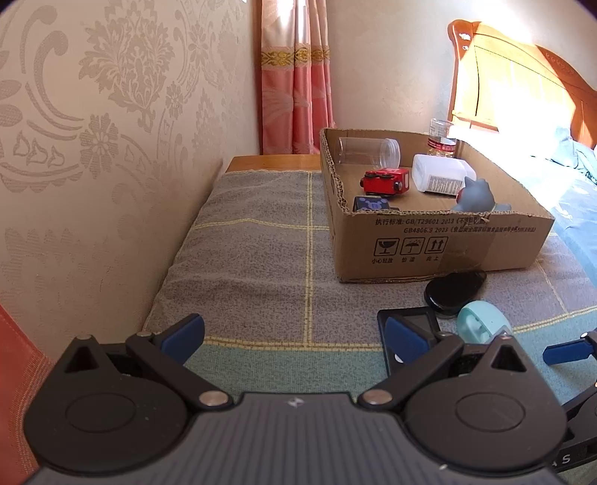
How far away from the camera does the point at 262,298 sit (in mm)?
240

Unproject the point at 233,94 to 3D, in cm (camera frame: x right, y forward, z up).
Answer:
(-13.1, 51.1, 33.0)

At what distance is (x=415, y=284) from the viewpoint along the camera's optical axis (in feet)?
0.810

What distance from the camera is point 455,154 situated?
40.8 cm

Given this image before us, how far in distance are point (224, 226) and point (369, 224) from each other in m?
0.174

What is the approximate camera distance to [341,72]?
3.818 ft

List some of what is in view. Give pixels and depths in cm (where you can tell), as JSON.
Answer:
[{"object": "pink curtain", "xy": [294, 82], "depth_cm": 74.3}, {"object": "timer", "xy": [417, 324]}, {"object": "wooden headboard", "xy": [514, 82]}]

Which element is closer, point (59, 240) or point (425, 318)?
point (59, 240)

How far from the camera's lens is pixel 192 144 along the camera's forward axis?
336 millimetres

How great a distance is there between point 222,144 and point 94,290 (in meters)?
0.386

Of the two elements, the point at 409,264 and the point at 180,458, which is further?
the point at 409,264

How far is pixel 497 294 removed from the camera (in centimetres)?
23.0

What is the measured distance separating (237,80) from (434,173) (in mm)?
469

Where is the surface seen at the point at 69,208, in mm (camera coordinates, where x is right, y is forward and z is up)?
(-143, 131, 27)

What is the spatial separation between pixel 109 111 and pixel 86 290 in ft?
0.438

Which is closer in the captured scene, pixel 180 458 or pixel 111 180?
pixel 180 458

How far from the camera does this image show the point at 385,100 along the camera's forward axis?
1.249 metres

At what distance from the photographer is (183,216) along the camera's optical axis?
12.83 inches
